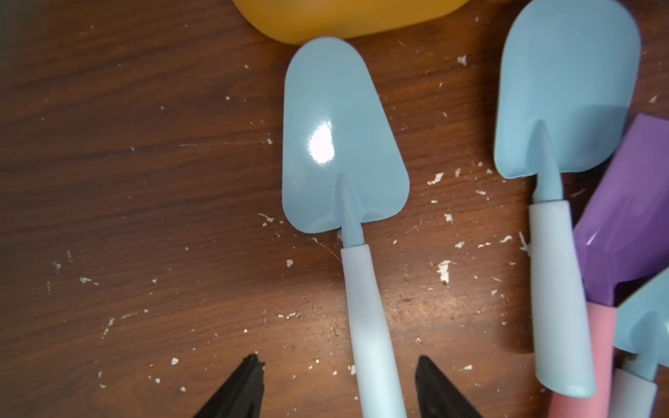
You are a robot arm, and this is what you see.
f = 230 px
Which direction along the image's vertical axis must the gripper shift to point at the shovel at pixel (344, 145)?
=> Up
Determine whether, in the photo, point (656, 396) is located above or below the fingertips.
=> Below
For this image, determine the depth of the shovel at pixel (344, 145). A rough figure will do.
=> About 0.13 metres
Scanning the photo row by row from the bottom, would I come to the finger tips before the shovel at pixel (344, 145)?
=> Yes
